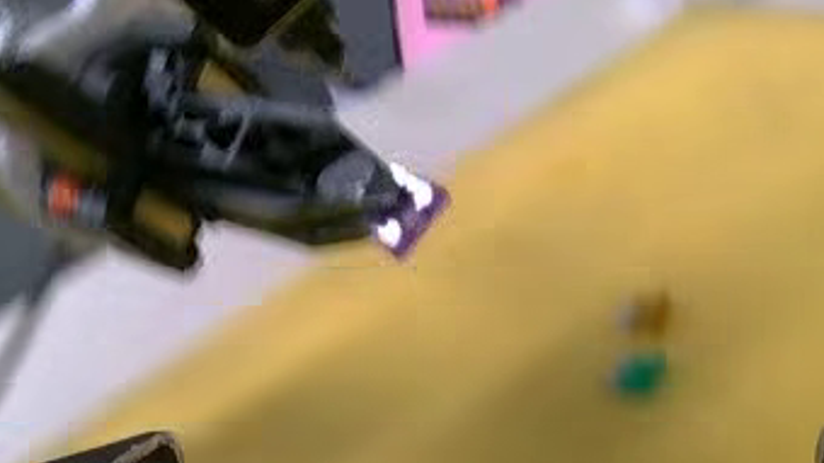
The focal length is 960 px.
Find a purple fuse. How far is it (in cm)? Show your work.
Location: (403, 226)
Opposite edges: (385, 246), (421, 180)
Size in the image = √((421 - 385)² + (246 - 180)²) = 75 px
Real size ≈ 1.8 cm
Depth = focal length × real size / size in the image = 960 × 1.8 / 75 = 23.0 cm
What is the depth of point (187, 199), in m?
0.255
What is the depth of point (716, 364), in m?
0.328
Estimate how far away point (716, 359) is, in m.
0.330
